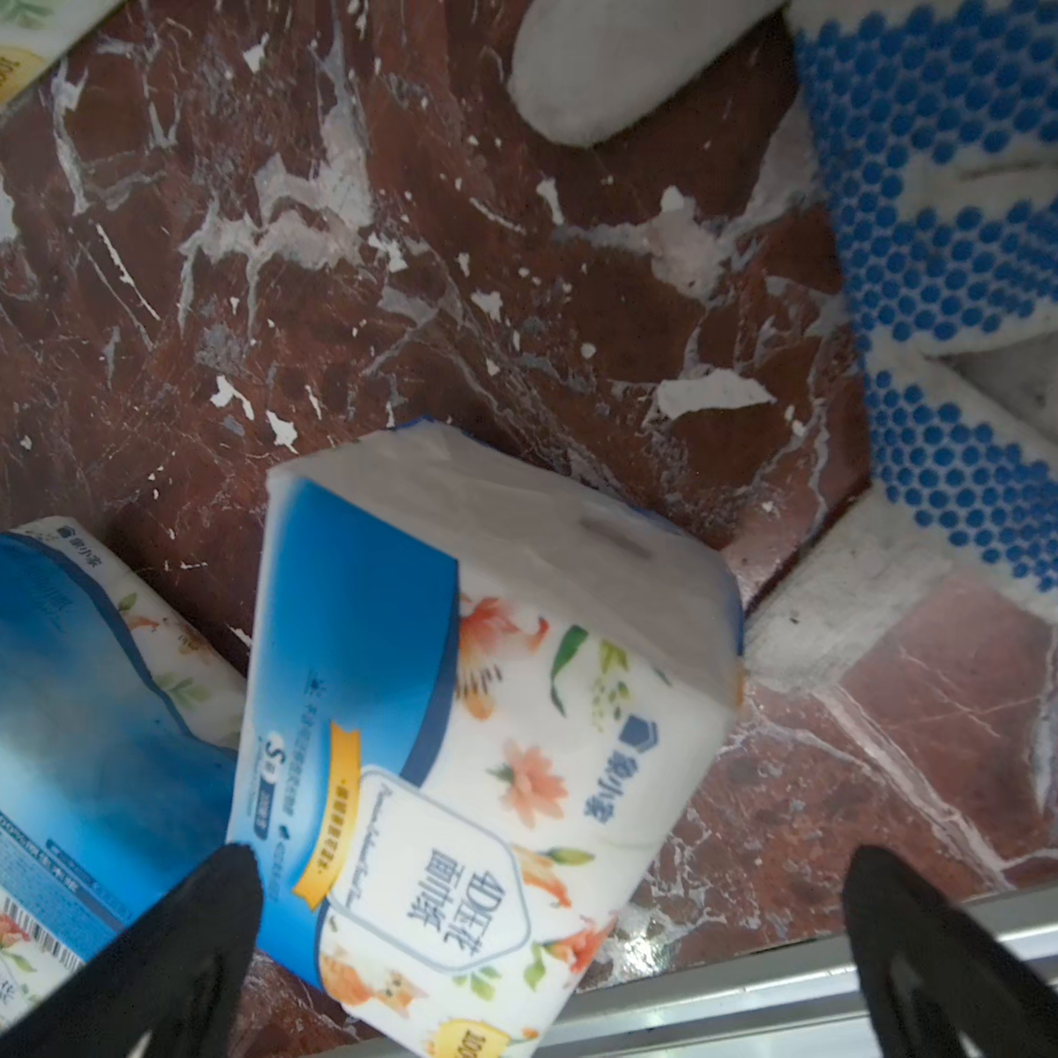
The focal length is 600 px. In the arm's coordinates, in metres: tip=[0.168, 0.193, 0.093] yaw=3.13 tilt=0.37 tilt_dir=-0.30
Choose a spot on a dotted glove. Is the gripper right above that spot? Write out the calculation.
Dotted glove: pixel (1002, 228)
Where the gripper would land: (575, 811)
Offset right in the picture ≈ 0.057 m
Offset up in the picture ≈ 0.091 m
Picture right, in the arm's axes = (cos(yaw), sin(yaw)) = (cos(3.13), sin(3.13)) = (-1.000, 0.012)
Picture up, in the arm's axes = (-sin(yaw), cos(yaw)) = (-0.012, -1.000)
Move = offset right · picture right + offset up · picture up = 0.057 · (-1.000, 0.012) + 0.091 · (-0.012, -1.000) = (-0.058, -0.090) m
Goal = tip + move = (0.168, 0.193) + (-0.058, -0.090) = (0.110, 0.103) m
Length of the move = √((-0.058)² + (-0.090)²) = 0.107 m
Lined up (within 0.02 m)? 0.107 ≥ 0.02, so no
